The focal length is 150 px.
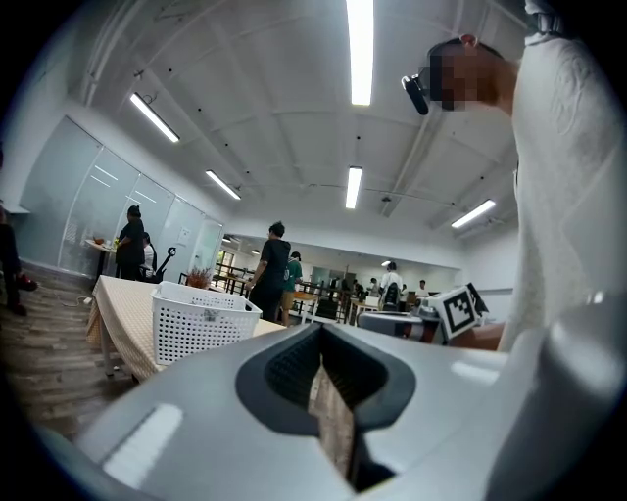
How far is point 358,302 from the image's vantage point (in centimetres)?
398.4

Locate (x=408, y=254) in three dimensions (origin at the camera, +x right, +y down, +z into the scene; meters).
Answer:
(2.738, 0.143, 3.984)

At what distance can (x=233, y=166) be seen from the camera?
3367mm

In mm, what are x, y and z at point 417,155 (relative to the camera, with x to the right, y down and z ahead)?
(1853, -1734, 2100)

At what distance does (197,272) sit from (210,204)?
4178mm

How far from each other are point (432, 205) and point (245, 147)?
5.02 metres

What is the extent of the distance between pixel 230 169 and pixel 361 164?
335.9 centimetres

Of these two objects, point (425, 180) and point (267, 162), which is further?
point (267, 162)

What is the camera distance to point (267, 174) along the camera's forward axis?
3886mm

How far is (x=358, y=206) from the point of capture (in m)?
4.42

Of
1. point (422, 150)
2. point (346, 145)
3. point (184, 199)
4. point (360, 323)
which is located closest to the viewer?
point (360, 323)

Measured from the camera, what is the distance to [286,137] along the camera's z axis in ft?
8.58

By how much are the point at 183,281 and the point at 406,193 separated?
4.22m

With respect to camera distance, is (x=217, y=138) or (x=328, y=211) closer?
(x=217, y=138)

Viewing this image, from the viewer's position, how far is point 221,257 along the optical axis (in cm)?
566.8

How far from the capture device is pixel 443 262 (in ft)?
12.35

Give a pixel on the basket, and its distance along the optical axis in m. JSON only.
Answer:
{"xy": [200, 329], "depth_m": 0.326}

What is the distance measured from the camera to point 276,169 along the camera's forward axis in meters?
3.66
